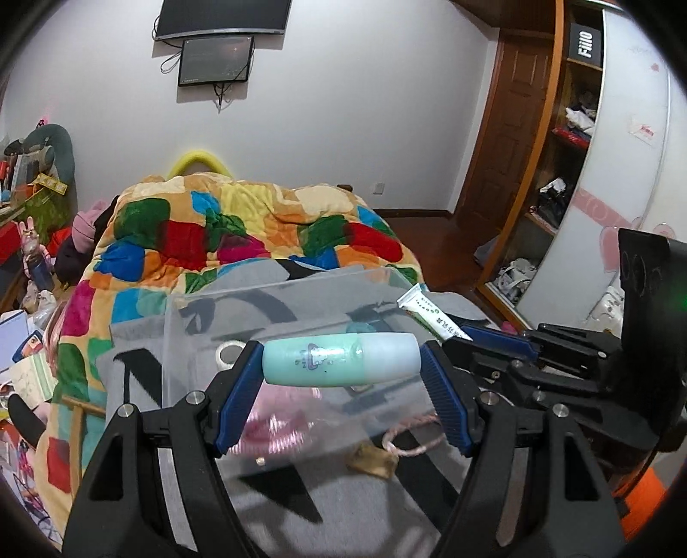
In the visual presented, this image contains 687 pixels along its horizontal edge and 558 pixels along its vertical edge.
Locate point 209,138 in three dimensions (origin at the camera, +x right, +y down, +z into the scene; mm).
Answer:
(-782, -809, 1238)

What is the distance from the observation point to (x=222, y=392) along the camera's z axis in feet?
0.26

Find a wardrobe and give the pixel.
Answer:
[567, 150]

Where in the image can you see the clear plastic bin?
[189, 326]

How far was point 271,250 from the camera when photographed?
704 mm

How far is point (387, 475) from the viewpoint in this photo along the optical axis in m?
0.17

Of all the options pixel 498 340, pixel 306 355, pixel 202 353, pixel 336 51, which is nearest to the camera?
pixel 306 355

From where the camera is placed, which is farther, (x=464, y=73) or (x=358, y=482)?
(x=464, y=73)

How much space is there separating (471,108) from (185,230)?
7.751 ft

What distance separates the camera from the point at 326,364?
0.10 meters

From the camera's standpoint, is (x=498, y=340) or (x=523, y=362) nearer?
(x=523, y=362)

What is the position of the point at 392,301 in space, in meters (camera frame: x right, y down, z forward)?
(0.063, 0.032, 0.338)

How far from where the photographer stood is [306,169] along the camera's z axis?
1.65 m

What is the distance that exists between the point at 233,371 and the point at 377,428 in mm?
157

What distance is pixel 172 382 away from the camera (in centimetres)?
14.7

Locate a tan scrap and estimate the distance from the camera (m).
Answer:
(372, 462), 0.177 m

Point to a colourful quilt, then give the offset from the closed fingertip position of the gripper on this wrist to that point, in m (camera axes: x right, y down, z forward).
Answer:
(241, 232), offset (-0.289, -0.161, 0.567)

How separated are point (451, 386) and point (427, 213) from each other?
97.34 inches

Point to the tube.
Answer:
[430, 313]

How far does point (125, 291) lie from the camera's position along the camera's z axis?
15.85 inches

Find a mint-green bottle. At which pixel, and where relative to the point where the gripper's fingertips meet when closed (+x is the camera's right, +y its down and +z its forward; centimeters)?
(339, 359), offset (-0.1, 0.0, -2.4)

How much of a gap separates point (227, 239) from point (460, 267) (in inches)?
61.62

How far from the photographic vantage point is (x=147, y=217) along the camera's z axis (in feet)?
1.61
